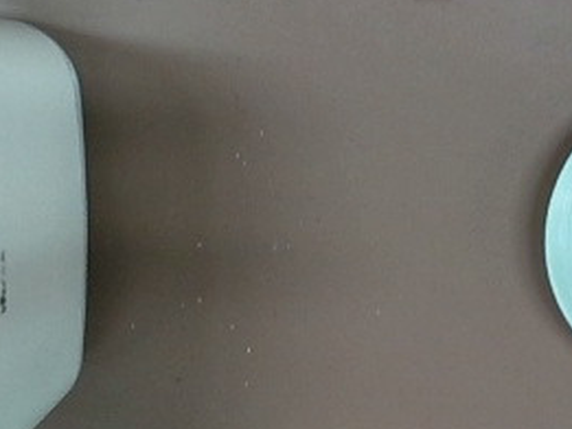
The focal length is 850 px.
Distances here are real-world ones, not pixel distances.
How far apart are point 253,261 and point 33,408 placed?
150 millimetres

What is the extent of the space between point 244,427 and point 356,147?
0.203 meters

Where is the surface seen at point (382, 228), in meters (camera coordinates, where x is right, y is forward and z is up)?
(0.062, 0.537, -0.009)

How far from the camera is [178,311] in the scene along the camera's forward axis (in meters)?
0.570

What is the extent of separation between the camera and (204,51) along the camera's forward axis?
0.529 m

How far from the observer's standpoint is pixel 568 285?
509 mm

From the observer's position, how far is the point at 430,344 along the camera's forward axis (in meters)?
0.549

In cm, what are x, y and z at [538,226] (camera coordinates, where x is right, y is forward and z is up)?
(15.9, 52.1, -0.8)

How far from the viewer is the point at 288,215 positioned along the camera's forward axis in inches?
21.44

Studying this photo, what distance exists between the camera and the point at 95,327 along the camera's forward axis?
22.87 inches

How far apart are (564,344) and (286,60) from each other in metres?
0.254

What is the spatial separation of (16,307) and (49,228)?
0.050 meters

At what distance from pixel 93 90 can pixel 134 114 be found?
29mm

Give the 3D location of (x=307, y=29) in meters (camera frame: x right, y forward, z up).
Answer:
(0.014, 0.516, 0.113)

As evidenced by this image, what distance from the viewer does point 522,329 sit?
0.538 metres

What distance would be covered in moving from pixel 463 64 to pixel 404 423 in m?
0.239

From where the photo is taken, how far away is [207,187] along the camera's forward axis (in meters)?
0.548

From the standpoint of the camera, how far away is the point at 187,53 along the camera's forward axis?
0.531 meters
